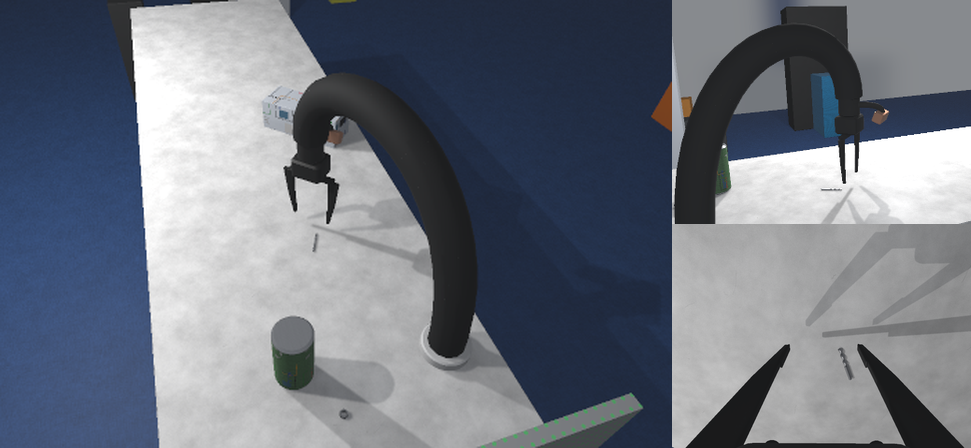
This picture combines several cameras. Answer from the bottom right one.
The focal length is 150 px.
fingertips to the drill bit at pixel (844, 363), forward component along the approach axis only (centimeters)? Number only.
2.5

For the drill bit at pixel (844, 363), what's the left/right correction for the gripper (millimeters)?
29 to the right

